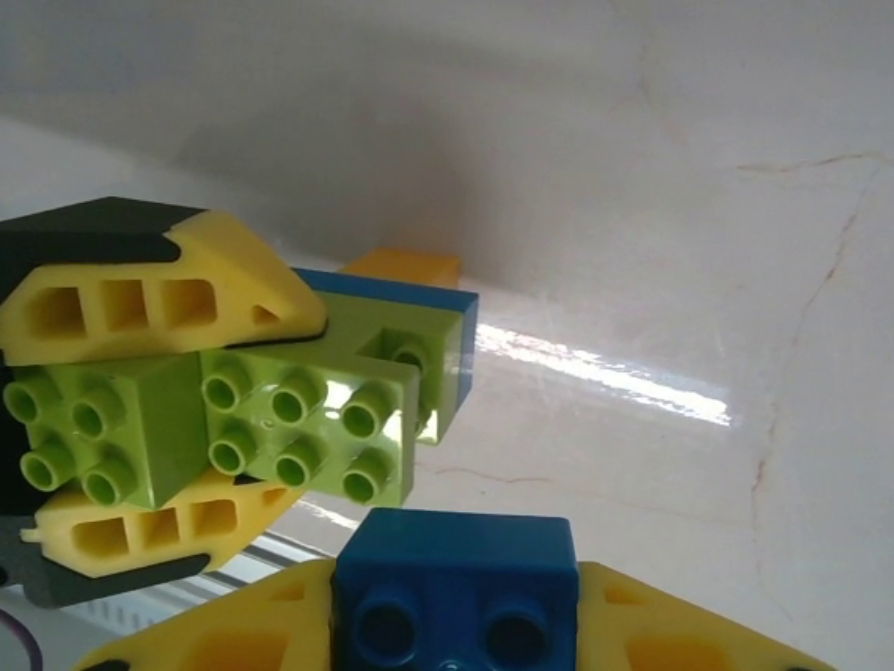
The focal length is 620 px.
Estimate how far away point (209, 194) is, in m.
0.235
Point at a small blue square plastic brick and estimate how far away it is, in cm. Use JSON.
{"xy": [457, 604], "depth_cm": 7.9}
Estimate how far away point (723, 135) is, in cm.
18.0
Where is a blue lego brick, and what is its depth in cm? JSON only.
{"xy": [346, 285], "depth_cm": 17.7}
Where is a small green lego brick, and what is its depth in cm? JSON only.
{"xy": [115, 428], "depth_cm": 12.1}
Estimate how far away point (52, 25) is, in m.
0.222
